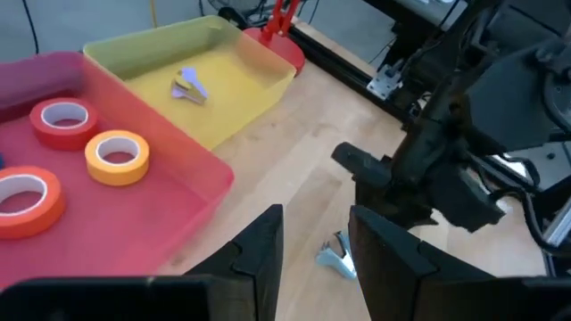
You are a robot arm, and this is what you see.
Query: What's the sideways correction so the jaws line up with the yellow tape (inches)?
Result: left by 7.4
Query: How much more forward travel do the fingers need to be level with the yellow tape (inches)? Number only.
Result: 7.3
